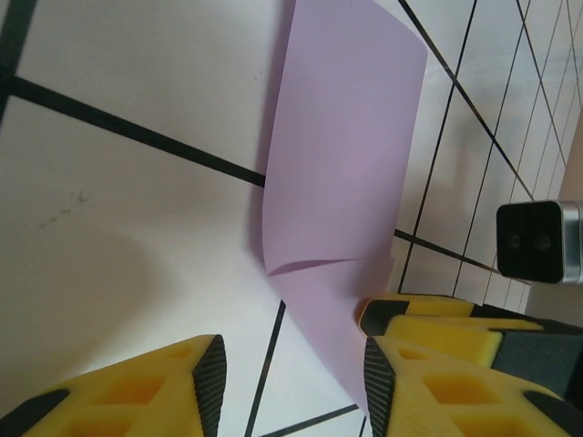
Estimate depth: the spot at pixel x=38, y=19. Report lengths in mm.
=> 72 mm.
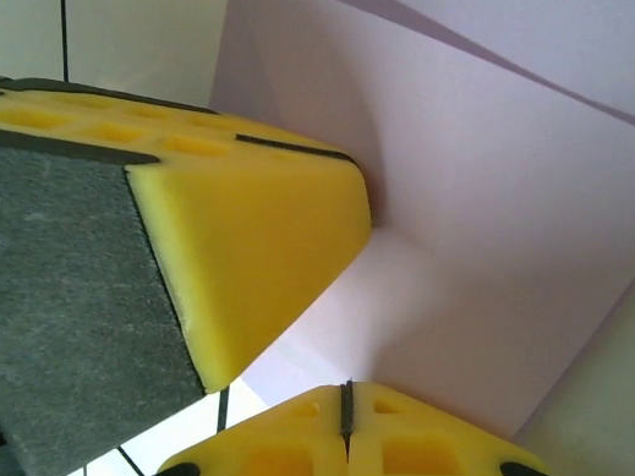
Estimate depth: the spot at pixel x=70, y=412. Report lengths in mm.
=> 72 mm.
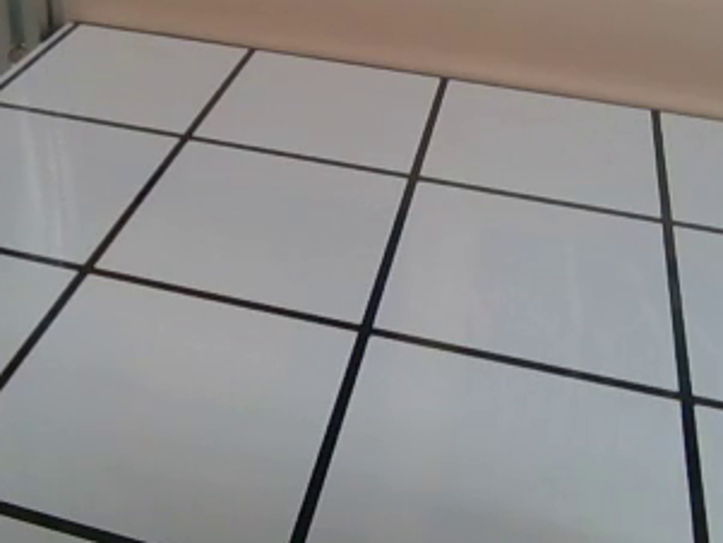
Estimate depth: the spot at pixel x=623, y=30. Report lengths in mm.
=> 477 mm.
